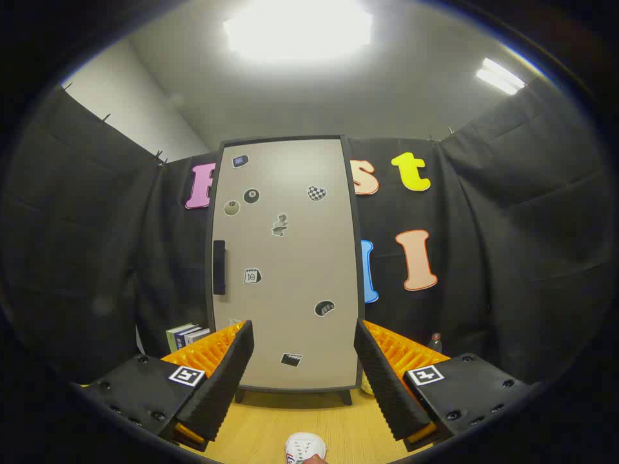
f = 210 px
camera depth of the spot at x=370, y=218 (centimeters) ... 101.1
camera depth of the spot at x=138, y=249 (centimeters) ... 98.0
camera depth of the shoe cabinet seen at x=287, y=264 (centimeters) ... 47.4
